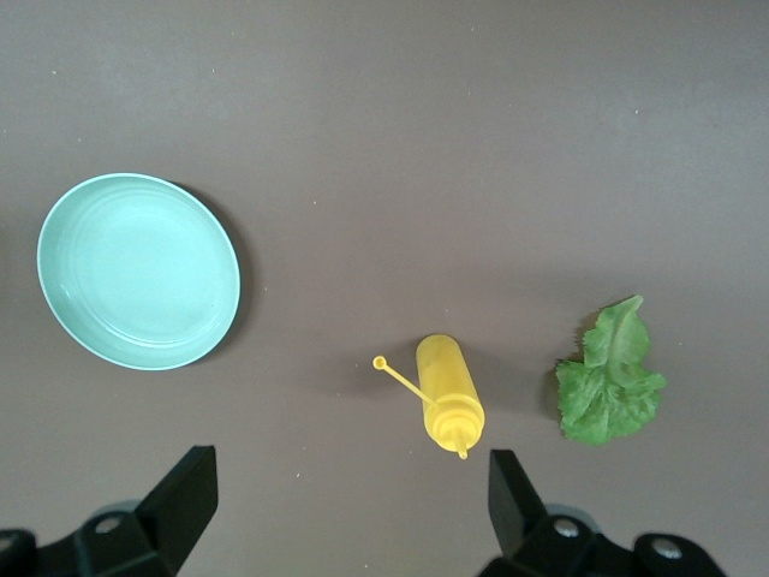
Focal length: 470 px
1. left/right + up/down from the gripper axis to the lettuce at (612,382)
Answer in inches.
You'd move 10.0 in to the right and 3.0 in down.
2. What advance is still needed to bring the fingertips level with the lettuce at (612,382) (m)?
Looks like 0.322 m.
